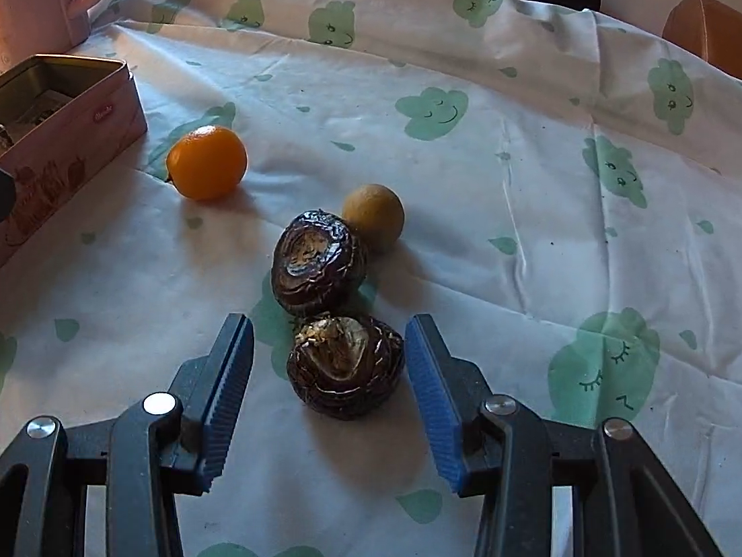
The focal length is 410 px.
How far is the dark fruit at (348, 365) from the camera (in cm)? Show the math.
Real size ≈ 3.4 cm
Edges: (292, 347), (397, 382)
Apparent size = √((397 − 292)² + (382 − 347)²) = 111 px
Depth = focal length × real size / apparent size = 410 × 3.4 / 111 = 12.6 cm
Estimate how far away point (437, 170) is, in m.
0.21
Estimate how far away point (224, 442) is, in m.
0.08
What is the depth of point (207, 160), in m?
0.18
